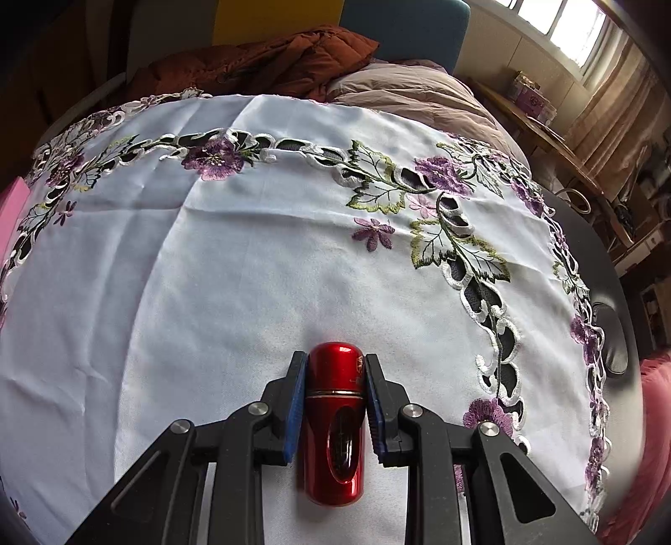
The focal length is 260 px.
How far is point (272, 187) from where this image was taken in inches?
6.71

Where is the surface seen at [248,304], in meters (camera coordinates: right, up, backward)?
(-0.044, -0.006, -0.130)

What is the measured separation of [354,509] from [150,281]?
0.163 metres

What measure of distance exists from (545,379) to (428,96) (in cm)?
45.4

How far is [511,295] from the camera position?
16.9cm

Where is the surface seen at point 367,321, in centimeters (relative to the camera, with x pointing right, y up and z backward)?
(1.8, -1.5, -13.9)

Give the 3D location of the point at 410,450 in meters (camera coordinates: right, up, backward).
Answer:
(0.023, -0.048, -0.065)

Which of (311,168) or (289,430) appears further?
(311,168)

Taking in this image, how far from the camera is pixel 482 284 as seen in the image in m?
0.168

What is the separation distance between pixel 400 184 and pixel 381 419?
7.31 inches

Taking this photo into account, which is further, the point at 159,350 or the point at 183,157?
the point at 183,157

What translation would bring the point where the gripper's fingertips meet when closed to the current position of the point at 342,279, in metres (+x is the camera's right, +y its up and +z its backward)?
(0.004, 0.045, -0.018)

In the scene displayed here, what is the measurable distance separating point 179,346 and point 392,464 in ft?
0.359

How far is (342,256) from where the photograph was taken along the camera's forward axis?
0.507 ft

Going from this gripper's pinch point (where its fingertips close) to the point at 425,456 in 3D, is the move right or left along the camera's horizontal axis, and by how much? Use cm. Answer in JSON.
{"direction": "right", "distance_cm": 2.4}

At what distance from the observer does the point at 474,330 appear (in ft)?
0.487

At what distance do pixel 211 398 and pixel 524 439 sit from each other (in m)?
0.192

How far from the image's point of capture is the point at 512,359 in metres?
0.144

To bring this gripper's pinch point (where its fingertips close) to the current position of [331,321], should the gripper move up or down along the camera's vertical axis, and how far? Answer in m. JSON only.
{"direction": "up", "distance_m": 0.022}

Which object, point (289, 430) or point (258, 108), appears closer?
point (289, 430)

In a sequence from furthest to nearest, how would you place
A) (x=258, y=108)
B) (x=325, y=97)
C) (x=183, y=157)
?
(x=325, y=97), (x=258, y=108), (x=183, y=157)

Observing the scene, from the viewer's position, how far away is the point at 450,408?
0.122m

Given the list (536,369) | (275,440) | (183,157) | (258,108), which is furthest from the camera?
(258,108)

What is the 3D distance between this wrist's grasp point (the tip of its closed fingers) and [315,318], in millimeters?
26

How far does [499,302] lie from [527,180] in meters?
0.271

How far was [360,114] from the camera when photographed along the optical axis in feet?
0.815

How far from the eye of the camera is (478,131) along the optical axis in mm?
322
